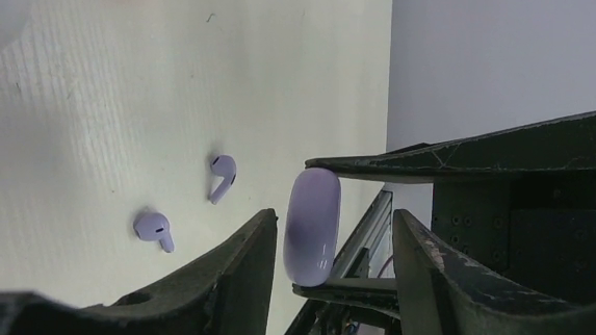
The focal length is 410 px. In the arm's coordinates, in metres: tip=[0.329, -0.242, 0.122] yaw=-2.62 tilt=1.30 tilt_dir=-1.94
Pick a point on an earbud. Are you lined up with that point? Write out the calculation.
Earbud: at (223, 166)
Going straight down, the gripper lands at: (313, 211)
Error right in the picture ≈ 0.085 m (measured in the arm's xy plane; from this camera angle, the point appears left of the landing spot)
Error up in the picture ≈ -0.011 m (measured in the arm's xy plane; from this camera angle, the point appears above the landing spot)
Picture right, in the arm's axes = (cos(yaw), sin(yaw)) = (cos(-2.62), sin(-2.62)) = (-0.867, -0.498)
Picture up, in the arm's axes = (-sin(yaw), cos(yaw)) = (0.498, -0.867)
Move = error right * picture right + error up * picture up = 0.085 * (-0.867, -0.498) + (-0.011) * (0.498, -0.867) = (-0.079, -0.033) m
Goal = tip + move = (0.329, -0.242) + (-0.079, -0.033) = (0.250, -0.275) m
Length of the move = sqrt((-0.079)^2 + (-0.033)^2) = 0.086 m
Lined up (within 0.02 m)? 0.086 >= 0.02, so no
